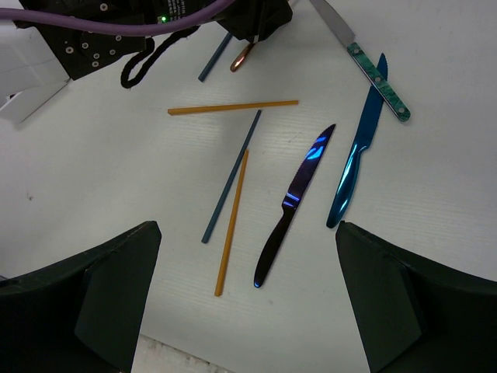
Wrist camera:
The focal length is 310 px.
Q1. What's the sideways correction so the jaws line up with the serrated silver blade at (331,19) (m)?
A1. 0.106 metres right

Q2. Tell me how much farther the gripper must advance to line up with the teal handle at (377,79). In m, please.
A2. About 0.238 metres

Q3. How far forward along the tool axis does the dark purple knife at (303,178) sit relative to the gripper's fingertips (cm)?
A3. About 16.4 centimetres

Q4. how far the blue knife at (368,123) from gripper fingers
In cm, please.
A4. About 26.1 centimetres

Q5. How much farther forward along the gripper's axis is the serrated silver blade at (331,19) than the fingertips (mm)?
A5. About 328 millimetres

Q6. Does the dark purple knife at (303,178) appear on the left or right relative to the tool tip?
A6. Right

